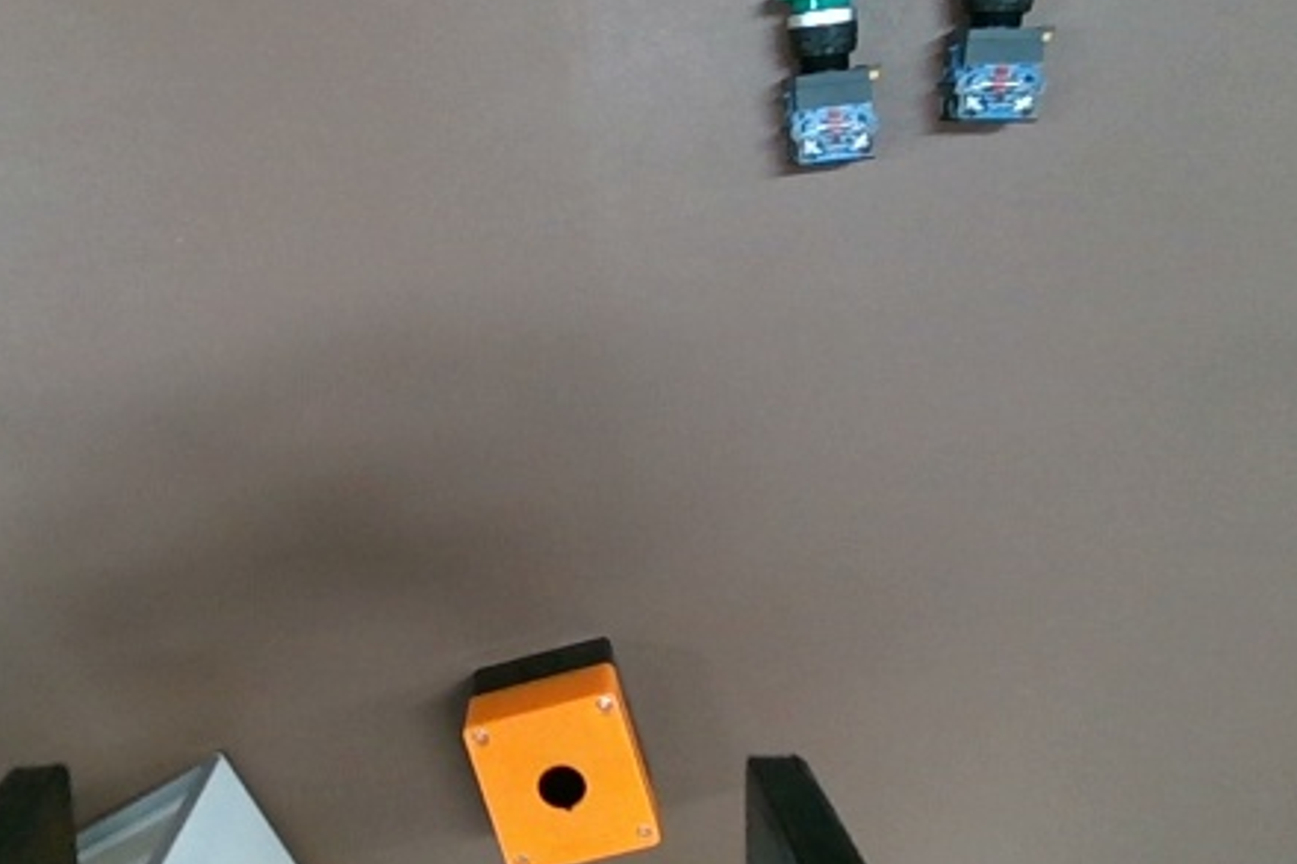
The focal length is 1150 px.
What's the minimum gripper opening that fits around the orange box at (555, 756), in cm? Something like 7.4 cm.
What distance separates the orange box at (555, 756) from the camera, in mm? It's about 516 mm away.
